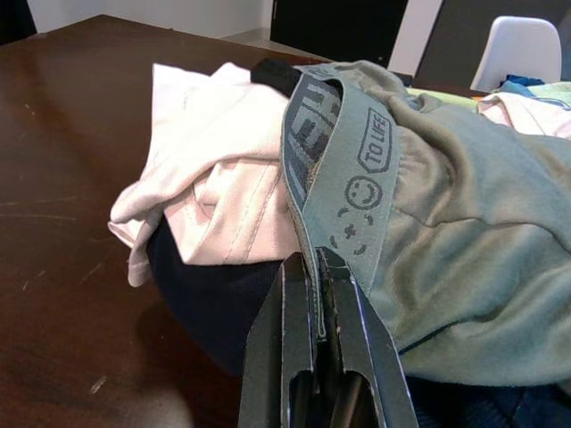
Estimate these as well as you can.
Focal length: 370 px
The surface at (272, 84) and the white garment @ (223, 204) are 7.5 cm apart.
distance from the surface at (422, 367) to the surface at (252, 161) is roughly 9.7 cm
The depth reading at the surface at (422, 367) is 12.7 cm.
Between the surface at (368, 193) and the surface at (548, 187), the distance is 7.7 cm.
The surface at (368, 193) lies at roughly 14.4 cm from the camera.
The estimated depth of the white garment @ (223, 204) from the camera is 13.5 cm.
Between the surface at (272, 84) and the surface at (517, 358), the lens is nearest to the surface at (517, 358).
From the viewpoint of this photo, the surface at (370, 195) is 14.4 cm away.
